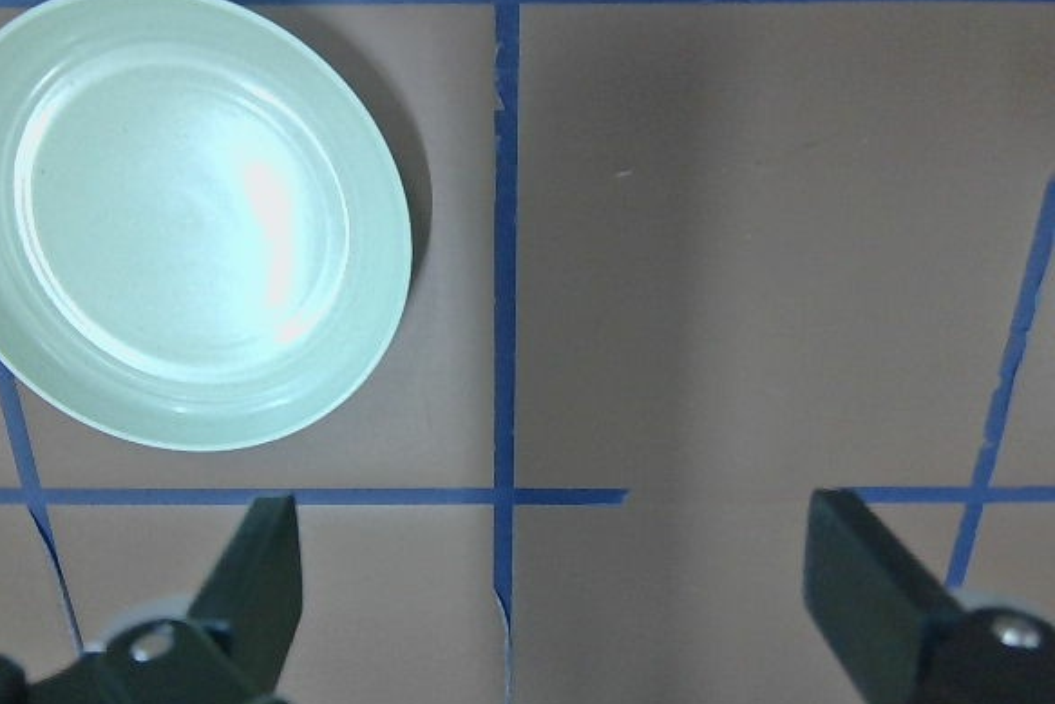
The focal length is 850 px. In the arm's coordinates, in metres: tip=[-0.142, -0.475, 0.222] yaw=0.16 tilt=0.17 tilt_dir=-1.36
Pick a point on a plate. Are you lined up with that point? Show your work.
Plate: pixel (169, 205)
Going straight down, the gripper lands at: (522, 209)
Error right in the picture ~ -0.151 m
Error up in the picture ~ 0.006 m
Picture right, in the arm's axes = (cos(yaw), sin(yaw)) = (cos(0.16), sin(0.16)) = (0.987, 0.159)
Picture up, in the arm's axes = (-sin(yaw), cos(yaw)) = (-0.159, 0.987)
Move = error right * picture right + error up * picture up = -0.151 * (0.987, 0.159) + 0.006 * (-0.159, 0.987) = (-0.150, -0.018) m
Target = tip + move = (-0.142, -0.475) + (-0.150, -0.018) = (-0.292, -0.493) m
Length of the move = sqrt((-0.150)**2 + (-0.018)**2) = 0.151 m
Lined up (within 0.02 m)? 0.151 >= 0.02, so no
